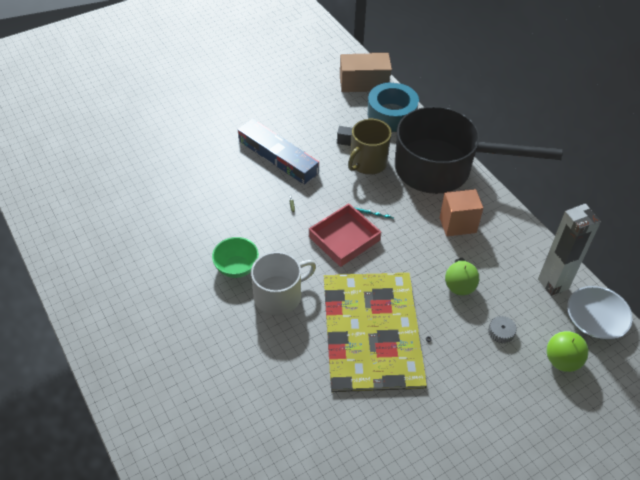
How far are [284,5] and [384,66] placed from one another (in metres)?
0.419

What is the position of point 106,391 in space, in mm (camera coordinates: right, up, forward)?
(-365, -259, 1286)

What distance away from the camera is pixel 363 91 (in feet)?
5.863

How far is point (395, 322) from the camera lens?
1.369 m

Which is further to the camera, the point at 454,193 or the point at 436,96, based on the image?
the point at 436,96

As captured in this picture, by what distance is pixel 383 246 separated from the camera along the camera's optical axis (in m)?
1.494

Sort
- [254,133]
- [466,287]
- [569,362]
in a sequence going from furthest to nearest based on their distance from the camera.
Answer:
[254,133] → [466,287] → [569,362]

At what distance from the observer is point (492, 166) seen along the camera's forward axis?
9.633 feet

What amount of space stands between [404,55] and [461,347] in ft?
7.417

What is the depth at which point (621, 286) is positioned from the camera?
258.2cm

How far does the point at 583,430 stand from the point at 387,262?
18.27 inches

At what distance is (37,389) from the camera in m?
2.307

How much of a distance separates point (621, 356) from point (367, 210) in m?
0.553

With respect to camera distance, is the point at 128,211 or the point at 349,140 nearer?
the point at 128,211

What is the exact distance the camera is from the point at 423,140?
66.15 inches

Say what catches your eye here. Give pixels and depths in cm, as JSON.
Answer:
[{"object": "mug", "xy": [369, 154], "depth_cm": 157.0}]

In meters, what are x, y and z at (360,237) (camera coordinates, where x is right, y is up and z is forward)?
(0.081, 0.005, 1.503)

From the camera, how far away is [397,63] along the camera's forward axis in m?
3.329
